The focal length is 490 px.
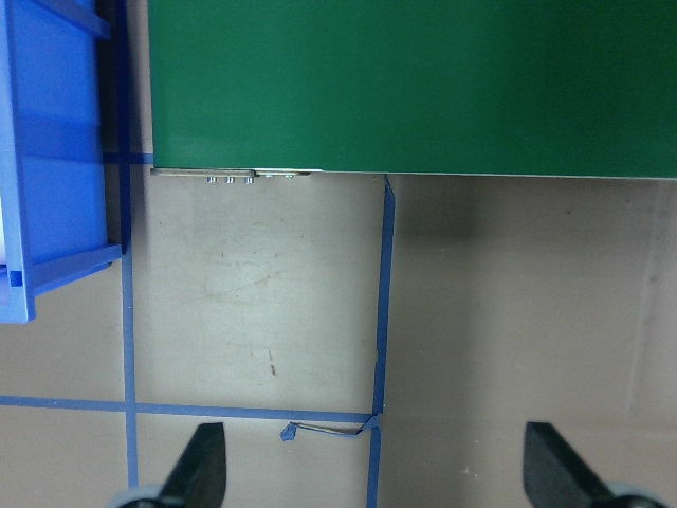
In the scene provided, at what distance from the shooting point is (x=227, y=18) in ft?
1.161

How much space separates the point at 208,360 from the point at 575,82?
1.278 ft

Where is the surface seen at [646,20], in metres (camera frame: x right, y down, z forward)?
(0.219, -0.169, 0.350)

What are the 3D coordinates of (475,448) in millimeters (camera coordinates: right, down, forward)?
(130, 187, 476)

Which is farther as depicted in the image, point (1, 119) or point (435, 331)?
point (435, 331)

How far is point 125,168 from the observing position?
1.448 feet

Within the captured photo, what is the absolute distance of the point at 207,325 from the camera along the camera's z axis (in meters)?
0.463

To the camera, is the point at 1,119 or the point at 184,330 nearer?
the point at 1,119

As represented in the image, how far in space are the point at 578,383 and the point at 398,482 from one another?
0.197 metres

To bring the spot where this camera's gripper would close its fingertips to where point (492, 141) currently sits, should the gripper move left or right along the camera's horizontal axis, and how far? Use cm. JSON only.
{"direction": "right", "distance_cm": 9.9}

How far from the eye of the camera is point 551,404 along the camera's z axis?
0.468 meters

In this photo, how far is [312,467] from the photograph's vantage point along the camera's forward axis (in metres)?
0.482

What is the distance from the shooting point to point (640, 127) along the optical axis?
36.0 cm

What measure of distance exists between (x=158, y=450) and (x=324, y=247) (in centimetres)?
26.1

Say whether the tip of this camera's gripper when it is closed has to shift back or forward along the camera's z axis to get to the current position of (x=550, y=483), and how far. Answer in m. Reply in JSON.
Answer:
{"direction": "back", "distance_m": 0.033}

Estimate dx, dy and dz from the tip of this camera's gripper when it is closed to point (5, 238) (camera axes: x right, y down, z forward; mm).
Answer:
(-227, -69, 152)

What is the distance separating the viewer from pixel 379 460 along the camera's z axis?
18.89 inches

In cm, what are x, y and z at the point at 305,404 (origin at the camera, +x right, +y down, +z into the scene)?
(-3.5, 14.3, 47.2)

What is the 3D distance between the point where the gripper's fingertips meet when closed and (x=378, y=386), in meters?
0.316

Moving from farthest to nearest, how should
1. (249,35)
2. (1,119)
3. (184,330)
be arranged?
(184,330) > (249,35) > (1,119)

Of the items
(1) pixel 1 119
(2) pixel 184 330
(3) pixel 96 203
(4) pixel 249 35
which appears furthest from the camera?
(2) pixel 184 330

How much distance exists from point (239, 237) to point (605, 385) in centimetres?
37.1

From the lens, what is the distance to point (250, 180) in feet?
1.424

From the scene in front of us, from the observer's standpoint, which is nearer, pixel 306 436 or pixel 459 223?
pixel 459 223

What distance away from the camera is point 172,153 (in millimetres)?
368

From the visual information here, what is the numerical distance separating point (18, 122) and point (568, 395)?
0.498 m

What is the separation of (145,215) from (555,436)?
40.2cm
